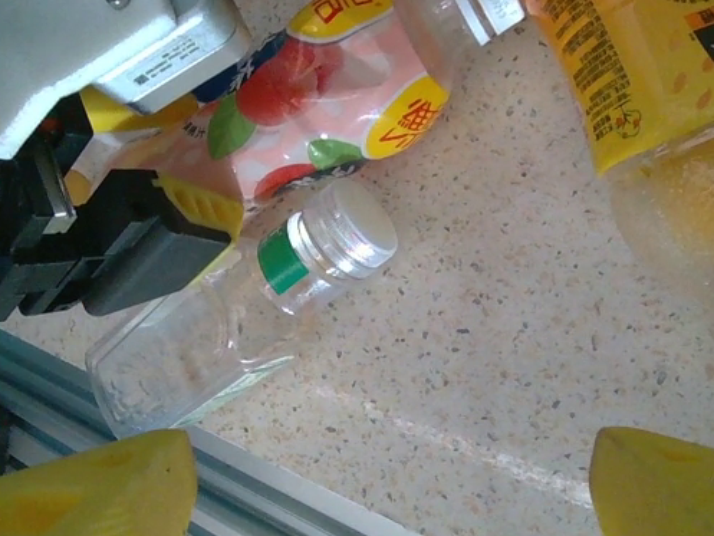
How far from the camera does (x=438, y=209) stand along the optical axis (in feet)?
0.82

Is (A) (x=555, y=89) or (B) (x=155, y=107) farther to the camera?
(A) (x=555, y=89)

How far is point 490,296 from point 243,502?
0.18 metres

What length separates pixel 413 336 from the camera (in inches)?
10.12

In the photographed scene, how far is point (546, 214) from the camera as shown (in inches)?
8.92

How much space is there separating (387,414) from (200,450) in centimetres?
12.2

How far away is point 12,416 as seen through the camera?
1.348 ft

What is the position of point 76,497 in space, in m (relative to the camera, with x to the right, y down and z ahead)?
(-0.034, 0.028, 0.071)

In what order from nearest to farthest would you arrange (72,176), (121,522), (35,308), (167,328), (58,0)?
1. (121,522)
2. (58,0)
3. (35,308)
4. (167,328)
5. (72,176)

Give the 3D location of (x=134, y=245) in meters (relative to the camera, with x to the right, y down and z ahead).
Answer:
(-0.074, -0.008, 0.189)

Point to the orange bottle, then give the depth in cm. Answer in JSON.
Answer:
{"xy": [640, 25], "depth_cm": 15.5}

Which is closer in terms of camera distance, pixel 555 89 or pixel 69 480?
pixel 69 480

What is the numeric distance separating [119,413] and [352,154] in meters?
0.17

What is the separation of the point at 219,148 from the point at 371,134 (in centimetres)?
6.1

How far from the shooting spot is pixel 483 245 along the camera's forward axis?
9.44 inches

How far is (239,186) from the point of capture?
0.745 ft

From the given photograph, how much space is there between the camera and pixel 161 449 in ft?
0.28

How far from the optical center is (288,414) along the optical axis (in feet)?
0.96
